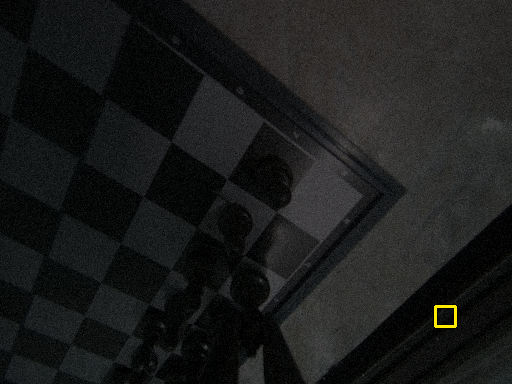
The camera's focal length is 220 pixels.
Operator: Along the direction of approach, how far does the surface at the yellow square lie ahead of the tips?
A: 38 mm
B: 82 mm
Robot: A: 38 mm
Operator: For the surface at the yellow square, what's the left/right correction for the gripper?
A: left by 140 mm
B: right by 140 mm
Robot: B: right by 140 mm
